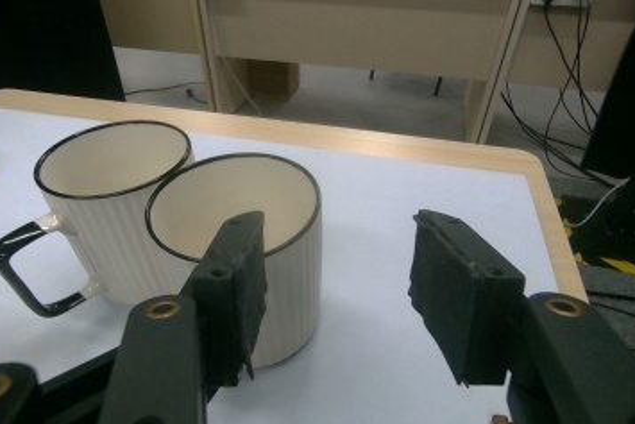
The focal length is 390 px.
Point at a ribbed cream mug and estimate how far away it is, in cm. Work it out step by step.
Location: (101, 170)
Opposite edges: (79, 133), (104, 294)
Size in pixels = sqrt((104 - 79)^2 + (294 - 133)^2) = 163 px
Actual size ≈ 10.4 cm
Depth = focal length * actual size / size in pixels = 390 * 10.4 / 163 = 24.9 cm
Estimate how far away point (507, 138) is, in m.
1.781
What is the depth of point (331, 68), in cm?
250.5
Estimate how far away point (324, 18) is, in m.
1.499
